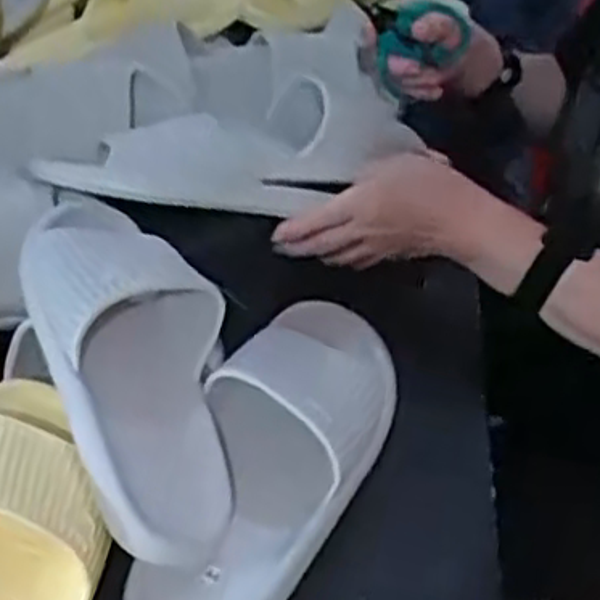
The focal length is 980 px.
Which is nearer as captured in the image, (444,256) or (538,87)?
(444,256)

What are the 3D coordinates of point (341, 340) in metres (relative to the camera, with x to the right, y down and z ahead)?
(0.030, 0.029, 0.708)

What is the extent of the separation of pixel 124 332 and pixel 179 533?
146mm

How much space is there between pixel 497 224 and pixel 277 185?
0.17 metres

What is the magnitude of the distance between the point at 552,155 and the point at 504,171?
0.05m

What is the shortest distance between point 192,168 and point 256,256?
8.7cm

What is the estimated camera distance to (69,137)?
33.86 inches

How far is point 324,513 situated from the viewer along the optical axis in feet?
1.94

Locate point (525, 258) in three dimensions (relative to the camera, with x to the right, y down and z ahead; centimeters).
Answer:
(16.5, -3.0, 73.7)

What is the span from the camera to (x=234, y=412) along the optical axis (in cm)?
64.3

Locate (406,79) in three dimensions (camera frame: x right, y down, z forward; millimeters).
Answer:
(97, -202, 928)

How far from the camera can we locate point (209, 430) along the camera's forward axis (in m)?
0.63

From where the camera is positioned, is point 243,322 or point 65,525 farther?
point 243,322

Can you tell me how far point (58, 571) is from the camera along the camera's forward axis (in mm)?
551

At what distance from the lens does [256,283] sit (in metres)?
0.77

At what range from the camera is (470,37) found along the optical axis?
0.97 metres

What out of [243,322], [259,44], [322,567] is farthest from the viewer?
[259,44]

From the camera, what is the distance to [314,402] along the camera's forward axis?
0.62m

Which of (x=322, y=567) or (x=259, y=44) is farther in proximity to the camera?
(x=259, y=44)

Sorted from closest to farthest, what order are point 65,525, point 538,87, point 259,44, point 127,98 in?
point 65,525
point 127,98
point 259,44
point 538,87

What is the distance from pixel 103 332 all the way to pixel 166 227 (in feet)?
0.54

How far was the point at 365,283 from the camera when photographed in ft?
2.63

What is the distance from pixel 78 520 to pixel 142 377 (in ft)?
0.38
